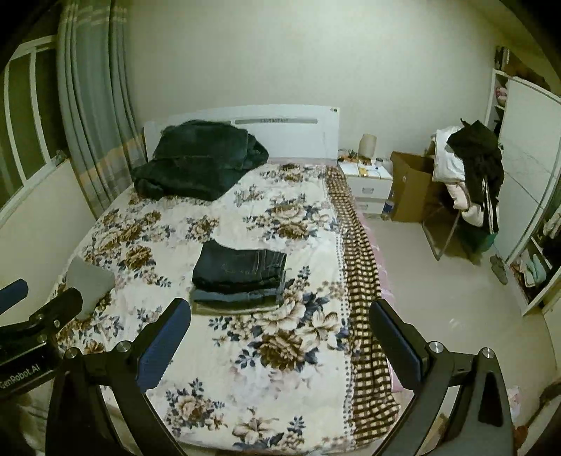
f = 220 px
Operator: Looking at this photo, what's the depth of the spot at 220,219? Use metres.
Robot: Approx. 1.155 m.
Operator: Work out which of the spot at 150,166 and the spot at 209,231 is closer to the camera.
Robot: The spot at 209,231.
Operator: For the spot at 225,94 and the spot at 215,256, which is farther from the camera?
Robot: The spot at 225,94.
Operator: How far from the camera would you say the spot at 215,417 is? Use metres.
Robot: Approx. 0.478 m.
